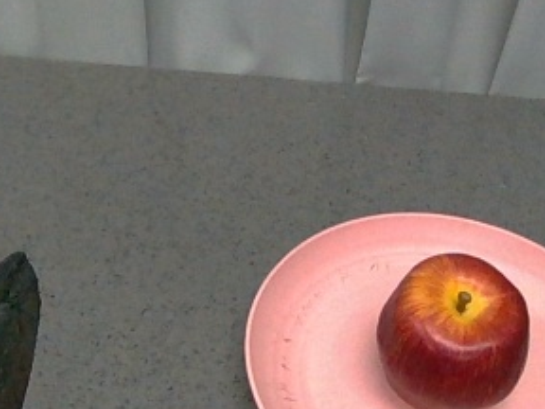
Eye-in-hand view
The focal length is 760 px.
> When you look at this photo, can you tell me which of the two, the spot at (477, 146) or the apple at (451, 334), is positioned farther away from the camera that took it?
A) the spot at (477, 146) B) the apple at (451, 334)
A
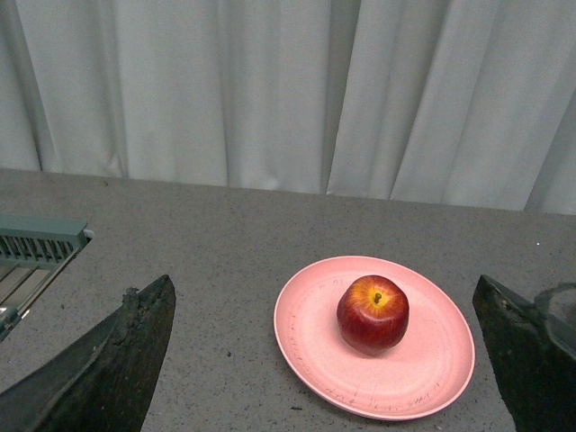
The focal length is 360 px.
> When you look at this photo, can you tell me which of the two, the grey-green slatted fixture at (36, 244) or the apple at (373, 313), is positioned farther away from the camera that took it?
A) the apple B) the grey-green slatted fixture
B
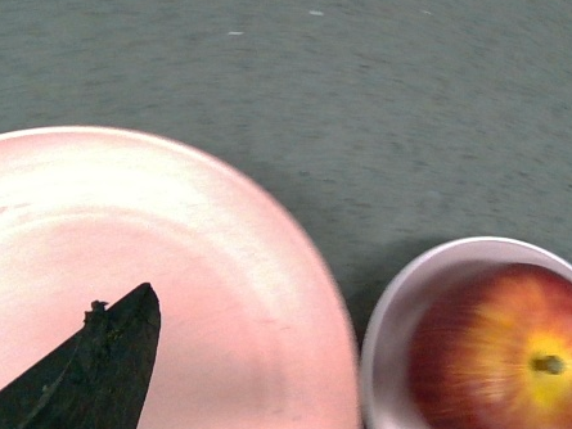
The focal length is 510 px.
> When you look at this photo, can you tell me which of the two, the spot at (363, 245) or the apple at (509, 369), is positioned farther away from the camera that took it?
A) the spot at (363, 245) B) the apple at (509, 369)
A
